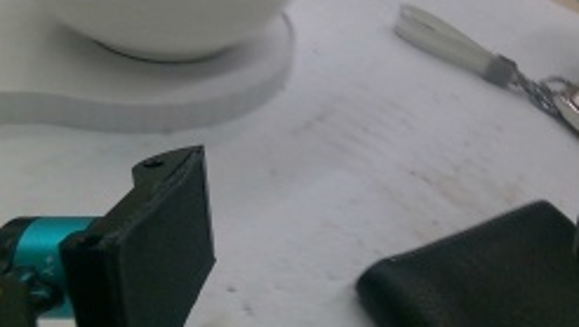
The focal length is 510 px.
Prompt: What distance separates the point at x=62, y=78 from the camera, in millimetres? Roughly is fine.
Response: 225 millimetres

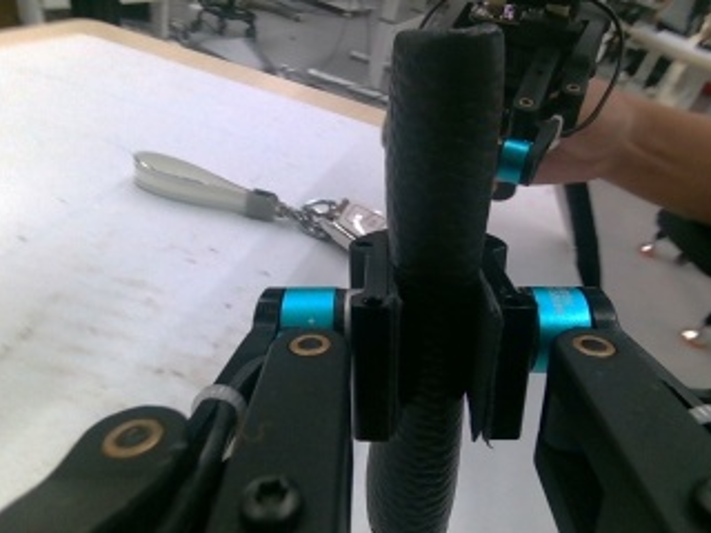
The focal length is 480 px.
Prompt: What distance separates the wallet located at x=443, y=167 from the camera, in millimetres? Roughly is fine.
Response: 83 millimetres

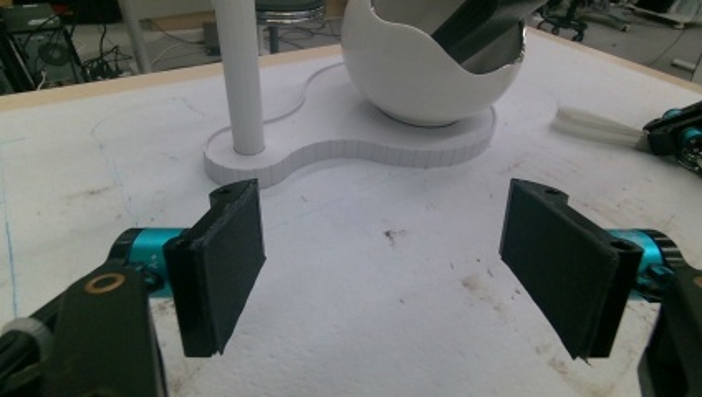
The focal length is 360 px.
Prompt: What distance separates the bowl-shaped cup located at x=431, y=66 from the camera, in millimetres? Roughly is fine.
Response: 221 millimetres

